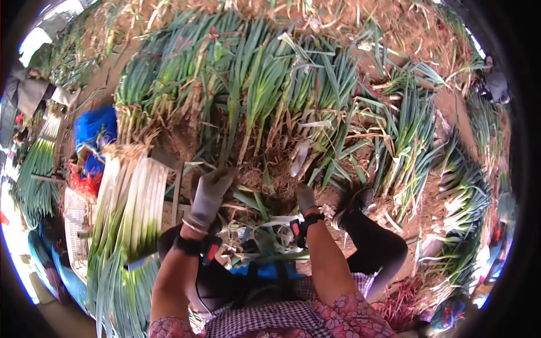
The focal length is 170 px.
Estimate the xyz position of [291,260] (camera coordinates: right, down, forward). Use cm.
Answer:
(14.4, 43.5, 66.6)

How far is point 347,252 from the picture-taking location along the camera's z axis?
0.652m

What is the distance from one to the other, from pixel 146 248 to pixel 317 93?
36.86 inches

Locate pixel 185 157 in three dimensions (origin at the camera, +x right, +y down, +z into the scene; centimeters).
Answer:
(-33.3, -2.1, 72.7)

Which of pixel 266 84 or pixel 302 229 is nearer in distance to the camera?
pixel 302 229

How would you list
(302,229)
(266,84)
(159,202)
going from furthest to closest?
(266,84) > (159,202) > (302,229)

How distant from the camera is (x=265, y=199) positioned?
28.14 inches

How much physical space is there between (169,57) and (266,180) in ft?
2.782

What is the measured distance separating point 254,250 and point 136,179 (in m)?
0.534

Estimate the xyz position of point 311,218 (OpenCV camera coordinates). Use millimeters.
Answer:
(142, 151, 436)

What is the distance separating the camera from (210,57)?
0.680 m

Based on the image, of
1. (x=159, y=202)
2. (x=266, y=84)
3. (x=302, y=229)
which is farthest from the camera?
(x=266, y=84)

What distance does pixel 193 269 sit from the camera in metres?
0.285

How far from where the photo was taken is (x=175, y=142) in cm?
73.8

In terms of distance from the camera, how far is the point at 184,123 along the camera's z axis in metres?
0.654

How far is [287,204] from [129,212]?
0.603 m

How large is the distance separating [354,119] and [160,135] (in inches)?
37.50

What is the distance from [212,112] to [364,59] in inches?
39.74

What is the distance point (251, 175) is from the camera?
0.690 metres

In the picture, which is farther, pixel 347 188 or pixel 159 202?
pixel 347 188

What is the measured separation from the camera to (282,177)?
691 mm

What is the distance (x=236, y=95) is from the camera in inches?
28.54

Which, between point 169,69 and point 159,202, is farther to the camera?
point 169,69
